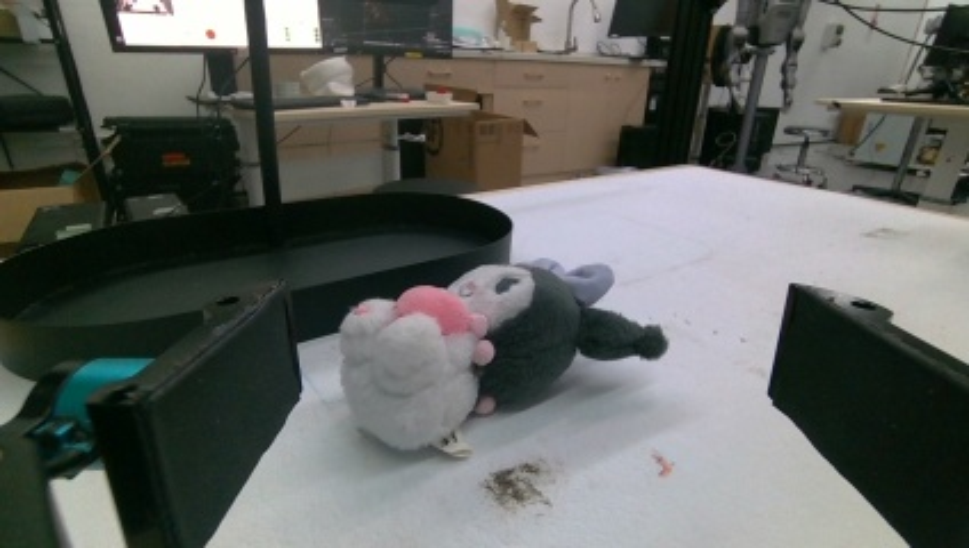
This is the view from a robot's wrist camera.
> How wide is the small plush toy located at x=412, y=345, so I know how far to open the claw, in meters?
I'd say 0.056 m.
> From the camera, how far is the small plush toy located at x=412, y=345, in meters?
Around 0.166 m.
